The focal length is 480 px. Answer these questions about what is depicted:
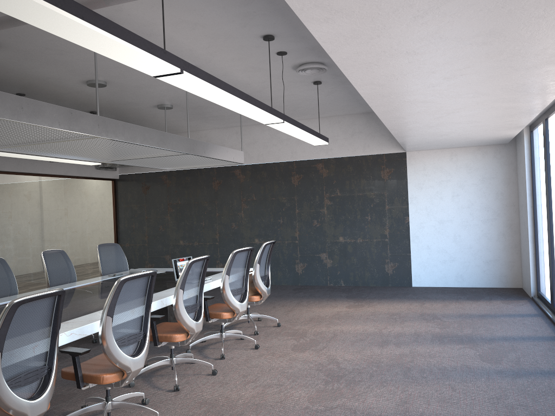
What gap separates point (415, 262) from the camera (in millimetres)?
9015

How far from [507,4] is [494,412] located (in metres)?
2.82

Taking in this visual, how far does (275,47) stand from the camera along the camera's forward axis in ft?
17.4

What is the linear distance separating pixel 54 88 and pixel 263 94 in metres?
2.96

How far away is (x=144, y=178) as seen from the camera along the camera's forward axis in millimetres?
10973

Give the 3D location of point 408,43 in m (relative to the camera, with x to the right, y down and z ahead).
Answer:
(0.80, -1.00, 2.92)

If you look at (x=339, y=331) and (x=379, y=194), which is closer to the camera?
(x=339, y=331)

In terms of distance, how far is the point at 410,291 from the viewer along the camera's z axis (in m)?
8.54

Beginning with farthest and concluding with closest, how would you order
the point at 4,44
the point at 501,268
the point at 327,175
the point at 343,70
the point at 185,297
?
the point at 327,175 > the point at 501,268 > the point at 4,44 > the point at 185,297 > the point at 343,70

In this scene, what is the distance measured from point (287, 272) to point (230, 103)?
6.35 m

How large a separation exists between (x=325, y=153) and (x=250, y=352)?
17.0ft

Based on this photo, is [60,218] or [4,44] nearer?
[4,44]

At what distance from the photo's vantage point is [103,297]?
4.94 m

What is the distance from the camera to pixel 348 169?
942 cm

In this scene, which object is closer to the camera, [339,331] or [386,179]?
[339,331]

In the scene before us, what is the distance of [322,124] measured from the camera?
31.4ft

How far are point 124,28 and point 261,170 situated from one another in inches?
298

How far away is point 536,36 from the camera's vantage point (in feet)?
9.46

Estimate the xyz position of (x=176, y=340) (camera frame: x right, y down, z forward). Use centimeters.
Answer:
(-92, 122, 439)

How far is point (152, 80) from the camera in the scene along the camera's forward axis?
6.37m

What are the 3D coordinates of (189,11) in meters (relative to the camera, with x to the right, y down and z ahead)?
(-0.78, -1.74, 4.24)

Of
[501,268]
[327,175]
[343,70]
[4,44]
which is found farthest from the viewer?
[327,175]

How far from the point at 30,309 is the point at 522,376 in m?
3.97
